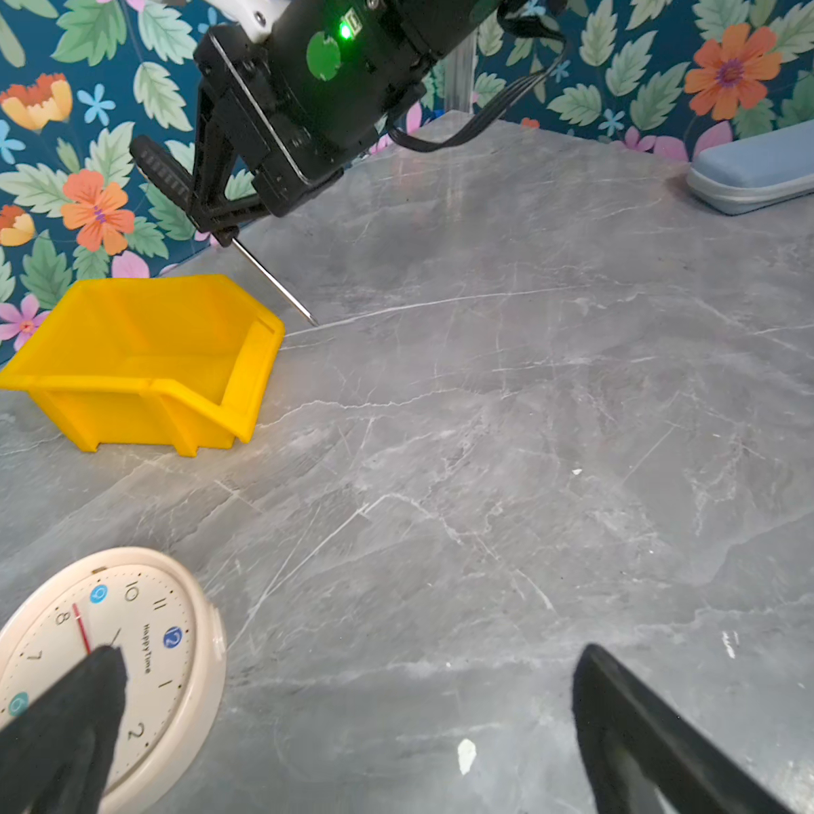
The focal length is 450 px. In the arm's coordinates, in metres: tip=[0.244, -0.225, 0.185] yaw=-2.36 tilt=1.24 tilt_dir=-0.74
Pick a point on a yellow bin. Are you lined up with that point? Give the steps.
Yellow bin: at (144, 363)
Where the gripper would land if lowered vertically: (400, 792)
Offset right in the image ≈ -0.227 m
Offset up in the image ≈ 0.317 m
Image right, in the arm's axes = (cos(yaw), sin(yaw)) = (cos(-2.36), sin(-2.36)) = (-0.710, -0.704)
Image up, in the arm's axes = (-sin(yaw), cos(yaw)) = (0.704, -0.710)
Move = offset right · image right + offset up · image up = -0.227 · (-0.710, -0.704) + 0.317 · (0.704, -0.710) = (0.384, -0.065) m
New position = tip + move = (0.244, -0.225) + (0.384, -0.065) = (0.628, -0.290) m
Length of the move = √(0.384² + (-0.065)²) = 0.389 m
Lined up (within 0.02 m)? 0.389 ≥ 0.02, so no
